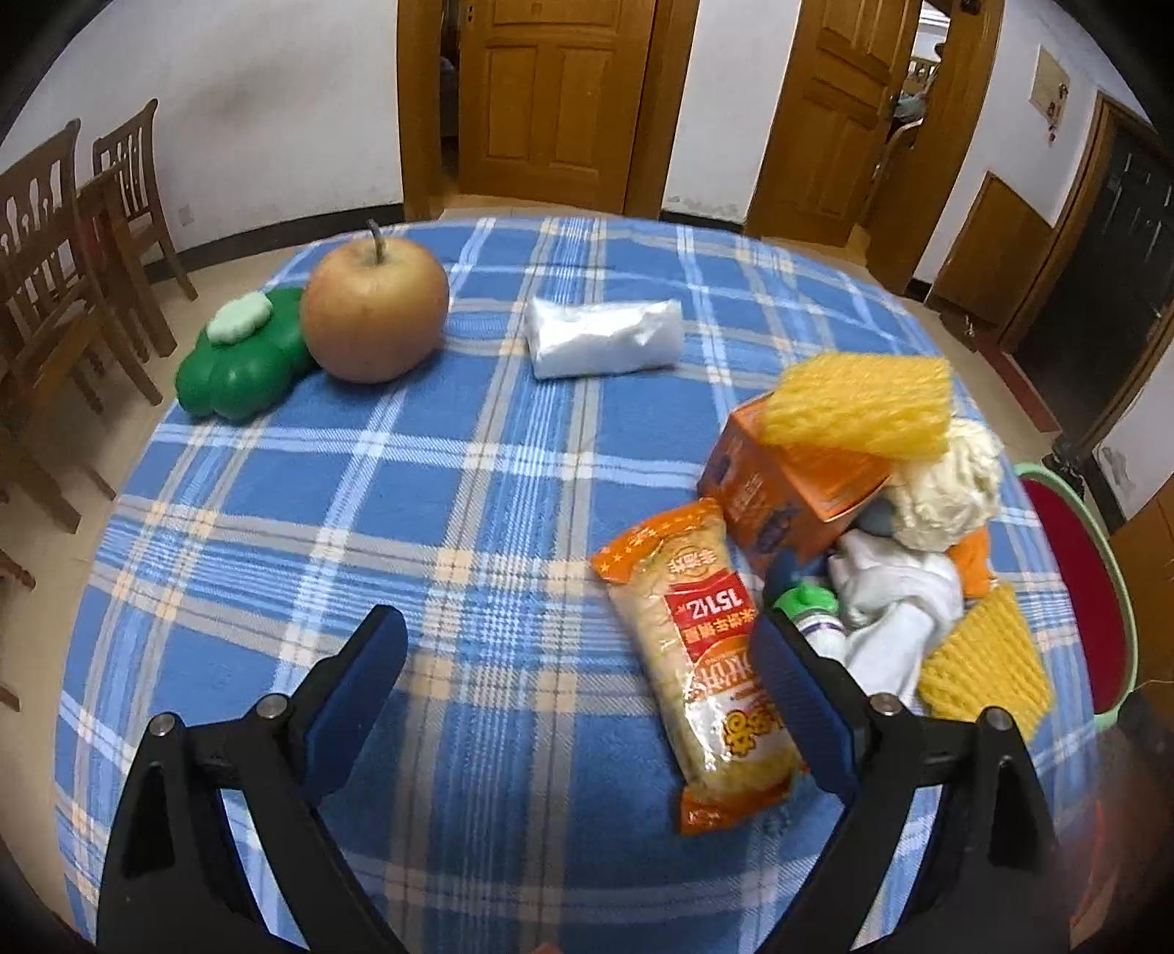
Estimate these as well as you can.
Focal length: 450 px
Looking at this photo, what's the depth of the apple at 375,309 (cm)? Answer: 15.4cm.
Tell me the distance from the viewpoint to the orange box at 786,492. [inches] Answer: 5.0in.
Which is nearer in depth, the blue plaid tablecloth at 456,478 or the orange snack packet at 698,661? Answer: The orange snack packet.
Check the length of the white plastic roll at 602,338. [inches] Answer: 2.8in.
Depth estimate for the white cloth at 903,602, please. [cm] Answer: 10.6cm.
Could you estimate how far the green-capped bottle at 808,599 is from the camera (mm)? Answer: 109mm.
